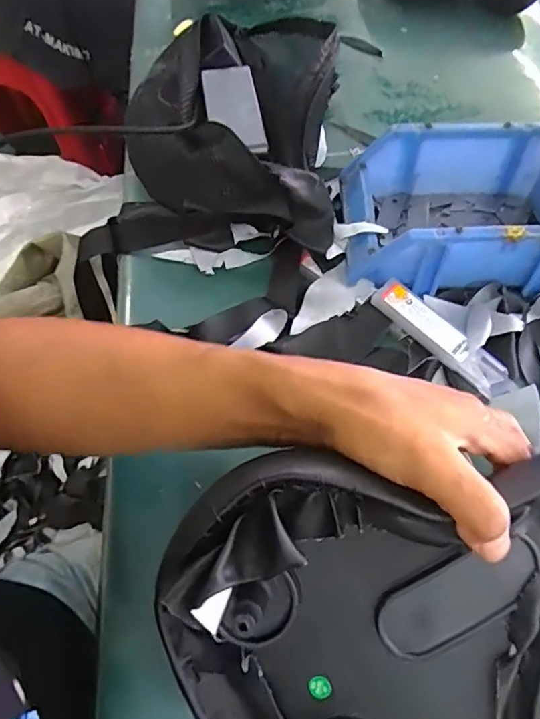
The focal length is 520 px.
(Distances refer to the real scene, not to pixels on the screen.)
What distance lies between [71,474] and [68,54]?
3.137ft

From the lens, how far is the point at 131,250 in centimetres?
45.3

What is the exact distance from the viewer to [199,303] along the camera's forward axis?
0.449m

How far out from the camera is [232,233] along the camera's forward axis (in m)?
0.438

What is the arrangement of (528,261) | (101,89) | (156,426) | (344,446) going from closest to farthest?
(344,446), (156,426), (528,261), (101,89)

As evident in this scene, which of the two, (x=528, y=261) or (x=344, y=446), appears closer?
(x=344, y=446)

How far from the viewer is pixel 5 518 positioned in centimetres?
72.0

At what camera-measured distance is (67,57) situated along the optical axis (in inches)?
44.38

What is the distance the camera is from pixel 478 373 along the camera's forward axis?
37.0 centimetres

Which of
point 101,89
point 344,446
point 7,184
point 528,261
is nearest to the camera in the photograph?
point 344,446

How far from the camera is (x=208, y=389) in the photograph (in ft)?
0.847

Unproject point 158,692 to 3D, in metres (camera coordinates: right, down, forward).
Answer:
(-0.062, 0.185, 0.310)

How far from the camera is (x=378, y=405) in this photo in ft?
0.737

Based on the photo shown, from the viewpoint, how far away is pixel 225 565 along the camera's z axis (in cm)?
21.4

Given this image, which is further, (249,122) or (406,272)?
(249,122)

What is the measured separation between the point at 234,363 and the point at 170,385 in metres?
0.036

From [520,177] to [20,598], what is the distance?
0.534 meters

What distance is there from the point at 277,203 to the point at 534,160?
0.223m

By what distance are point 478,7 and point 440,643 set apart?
2.389 ft

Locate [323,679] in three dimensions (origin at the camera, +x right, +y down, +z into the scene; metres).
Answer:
(0.025, 0.146, 0.249)

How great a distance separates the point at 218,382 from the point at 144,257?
0.774 ft

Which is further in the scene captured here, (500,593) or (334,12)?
(334,12)

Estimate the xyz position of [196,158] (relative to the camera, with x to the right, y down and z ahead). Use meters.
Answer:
(-0.062, -0.170, 0.434)
